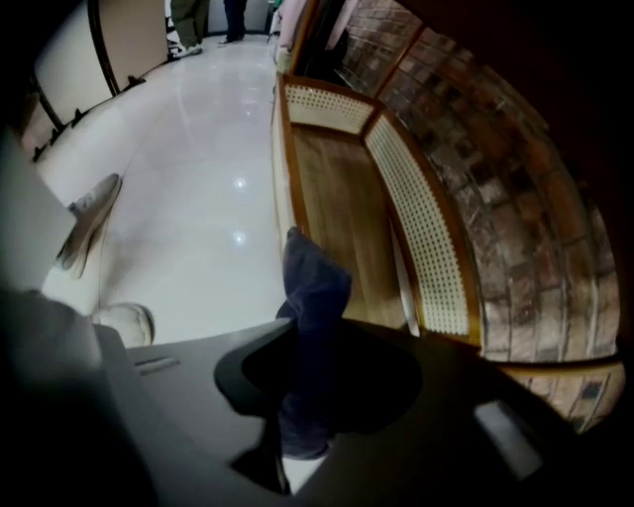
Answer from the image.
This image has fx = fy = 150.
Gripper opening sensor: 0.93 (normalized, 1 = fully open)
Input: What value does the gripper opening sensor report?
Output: The gripper opening sensor reports 0.93.
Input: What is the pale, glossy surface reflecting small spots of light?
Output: The floor
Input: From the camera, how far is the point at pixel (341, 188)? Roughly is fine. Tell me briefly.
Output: I'd estimate 345 millimeters.
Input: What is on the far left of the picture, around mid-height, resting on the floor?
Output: A person's shoe
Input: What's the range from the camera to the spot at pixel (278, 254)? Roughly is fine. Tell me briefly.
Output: Looks like 302 millimeters.
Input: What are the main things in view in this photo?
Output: Brick wall, wooden-framed furniture, dark cloth, shiny floor, people's feet
